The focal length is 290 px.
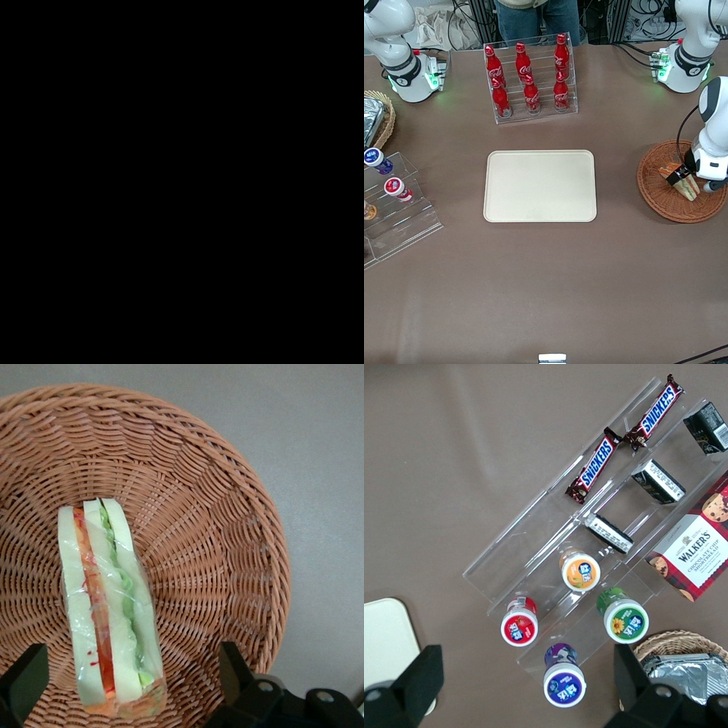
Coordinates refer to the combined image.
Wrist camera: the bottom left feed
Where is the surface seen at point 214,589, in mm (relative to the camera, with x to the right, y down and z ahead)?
(28, 38, 259)

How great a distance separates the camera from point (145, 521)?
0.248 meters

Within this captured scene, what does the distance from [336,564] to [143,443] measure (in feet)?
0.679

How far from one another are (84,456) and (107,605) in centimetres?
12.8

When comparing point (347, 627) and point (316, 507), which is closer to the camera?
point (316, 507)

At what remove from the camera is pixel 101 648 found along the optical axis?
0.559ft

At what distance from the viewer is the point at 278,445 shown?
0.258m

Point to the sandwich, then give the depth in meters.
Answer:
(104, 607), 0.178 meters

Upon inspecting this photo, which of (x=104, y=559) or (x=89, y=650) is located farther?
(x=104, y=559)

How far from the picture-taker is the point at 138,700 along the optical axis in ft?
0.601

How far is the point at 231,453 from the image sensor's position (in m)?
0.203

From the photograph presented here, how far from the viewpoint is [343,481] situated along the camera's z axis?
268 millimetres

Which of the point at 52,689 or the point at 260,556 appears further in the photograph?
the point at 52,689

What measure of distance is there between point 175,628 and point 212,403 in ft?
0.642

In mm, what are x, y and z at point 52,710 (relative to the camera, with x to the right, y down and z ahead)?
(-114, 144, 251)

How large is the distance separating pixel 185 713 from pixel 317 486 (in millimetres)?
231

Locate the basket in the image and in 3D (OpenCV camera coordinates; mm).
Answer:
[230,515], at (38, -24, 234)

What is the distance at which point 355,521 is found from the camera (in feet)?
0.903

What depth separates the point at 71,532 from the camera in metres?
0.206
